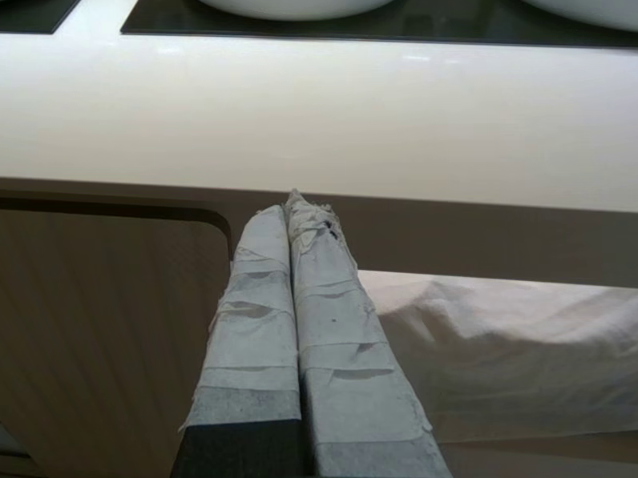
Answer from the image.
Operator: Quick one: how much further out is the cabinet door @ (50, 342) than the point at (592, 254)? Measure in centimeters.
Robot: 12.3
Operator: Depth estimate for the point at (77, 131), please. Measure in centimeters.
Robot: 42.0
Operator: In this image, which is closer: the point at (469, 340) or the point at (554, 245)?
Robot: point at (554, 245)
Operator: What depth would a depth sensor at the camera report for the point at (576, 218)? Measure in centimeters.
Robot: 40.9
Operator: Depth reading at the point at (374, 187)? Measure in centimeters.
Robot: 39.5
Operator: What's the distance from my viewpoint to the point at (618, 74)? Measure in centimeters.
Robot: 54.4
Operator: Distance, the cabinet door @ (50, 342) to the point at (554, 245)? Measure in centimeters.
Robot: 52.4
